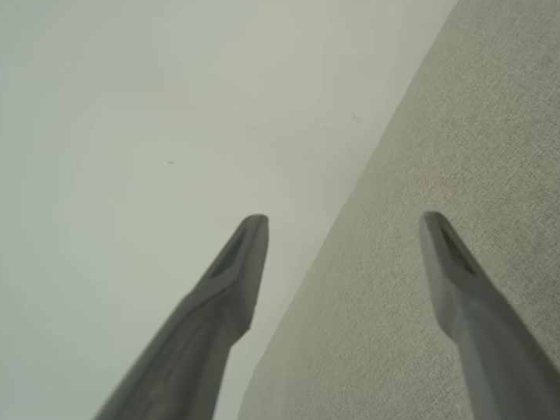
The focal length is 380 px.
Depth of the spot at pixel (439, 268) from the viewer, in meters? 0.084 m
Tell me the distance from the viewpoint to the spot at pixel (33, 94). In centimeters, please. 63.6 cm
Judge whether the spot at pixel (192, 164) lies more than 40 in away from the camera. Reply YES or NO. NO
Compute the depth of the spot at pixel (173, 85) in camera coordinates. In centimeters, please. 60.3 cm
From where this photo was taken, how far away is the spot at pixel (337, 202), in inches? 26.8 in
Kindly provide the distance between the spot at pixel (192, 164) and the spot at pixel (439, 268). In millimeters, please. 621 mm
